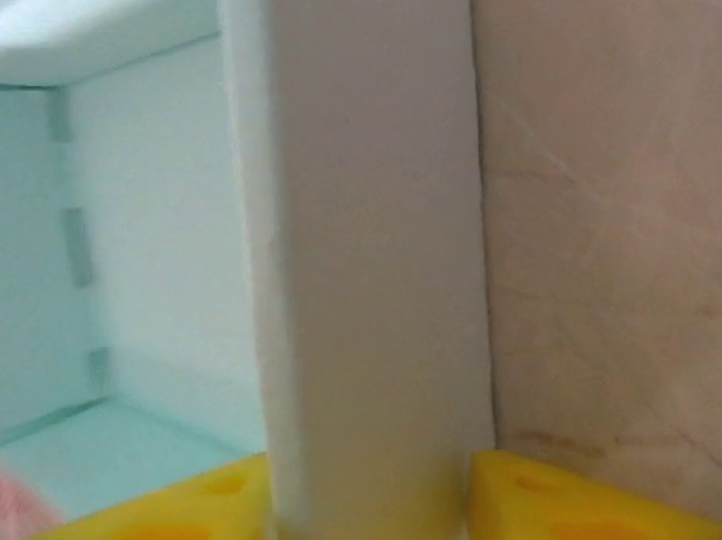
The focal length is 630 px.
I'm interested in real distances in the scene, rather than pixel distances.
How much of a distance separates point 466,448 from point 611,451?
2.0 centimetres

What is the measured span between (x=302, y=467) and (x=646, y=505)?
0.040m

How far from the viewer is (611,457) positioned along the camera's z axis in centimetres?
8.8

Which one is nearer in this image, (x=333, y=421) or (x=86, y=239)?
(x=333, y=421)

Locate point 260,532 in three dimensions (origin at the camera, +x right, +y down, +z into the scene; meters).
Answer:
(-0.012, 0.031, 0.076)

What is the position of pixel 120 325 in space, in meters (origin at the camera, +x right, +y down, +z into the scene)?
(-0.070, 0.016, 0.183)

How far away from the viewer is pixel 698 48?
0.070 metres

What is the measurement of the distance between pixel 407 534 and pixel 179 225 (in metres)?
0.097

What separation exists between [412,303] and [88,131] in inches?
5.12

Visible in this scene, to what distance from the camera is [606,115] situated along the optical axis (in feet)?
0.260

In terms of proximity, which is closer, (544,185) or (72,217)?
(544,185)

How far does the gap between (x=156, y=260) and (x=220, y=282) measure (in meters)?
0.027

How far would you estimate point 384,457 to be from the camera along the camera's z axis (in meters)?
0.080

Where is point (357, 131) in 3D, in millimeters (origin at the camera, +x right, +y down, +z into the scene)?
(0, -16, 73)

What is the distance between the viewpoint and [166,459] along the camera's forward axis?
156 millimetres

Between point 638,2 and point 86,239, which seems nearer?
point 638,2

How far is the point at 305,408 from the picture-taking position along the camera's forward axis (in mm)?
70

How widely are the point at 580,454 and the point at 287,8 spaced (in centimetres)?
7.3

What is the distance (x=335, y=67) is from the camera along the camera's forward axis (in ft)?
0.229

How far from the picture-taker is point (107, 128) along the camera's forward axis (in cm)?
16.6

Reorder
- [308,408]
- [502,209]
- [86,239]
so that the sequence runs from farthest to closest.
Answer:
[86,239], [502,209], [308,408]

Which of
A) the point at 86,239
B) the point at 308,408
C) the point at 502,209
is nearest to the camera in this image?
the point at 308,408

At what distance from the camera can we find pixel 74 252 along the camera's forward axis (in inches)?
7.39
